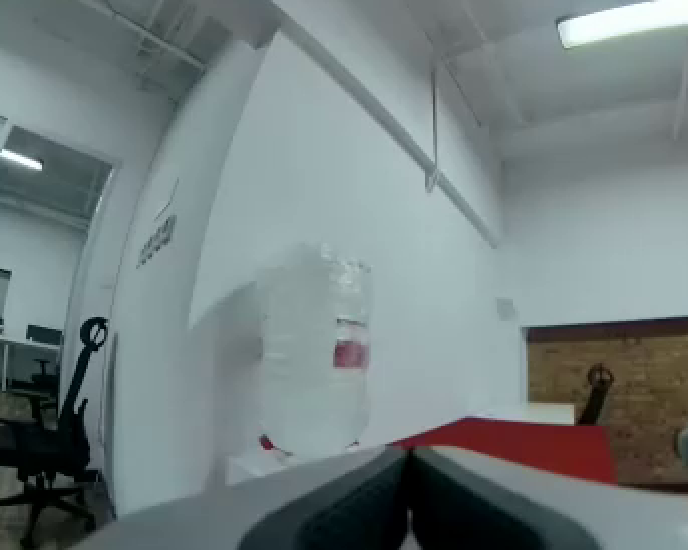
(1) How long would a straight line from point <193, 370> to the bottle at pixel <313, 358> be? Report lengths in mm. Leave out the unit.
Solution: 287
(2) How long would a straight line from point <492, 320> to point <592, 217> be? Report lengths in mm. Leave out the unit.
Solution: 1188
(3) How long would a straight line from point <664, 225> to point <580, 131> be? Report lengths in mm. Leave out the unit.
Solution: 1037
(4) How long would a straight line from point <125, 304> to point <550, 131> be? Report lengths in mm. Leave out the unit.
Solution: 3142
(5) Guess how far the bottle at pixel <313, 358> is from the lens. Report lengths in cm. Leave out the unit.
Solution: 56.3
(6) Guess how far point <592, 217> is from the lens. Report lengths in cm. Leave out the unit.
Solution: 188.6
